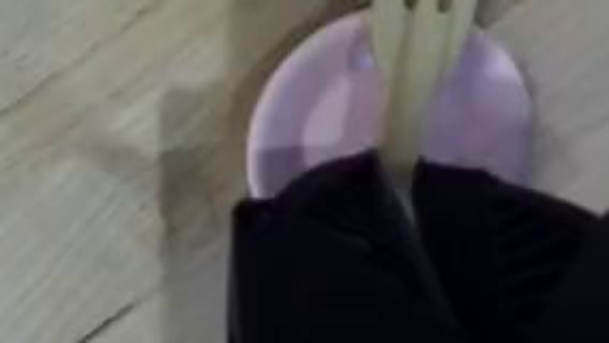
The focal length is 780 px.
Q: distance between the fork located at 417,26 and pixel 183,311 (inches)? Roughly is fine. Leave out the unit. 4
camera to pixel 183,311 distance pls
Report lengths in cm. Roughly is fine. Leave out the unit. 23
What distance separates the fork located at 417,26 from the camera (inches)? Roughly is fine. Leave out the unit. 8
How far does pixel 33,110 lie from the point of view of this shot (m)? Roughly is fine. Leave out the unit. 0.20
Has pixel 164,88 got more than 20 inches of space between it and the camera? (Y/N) N
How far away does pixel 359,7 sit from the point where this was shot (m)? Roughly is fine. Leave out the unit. 0.21
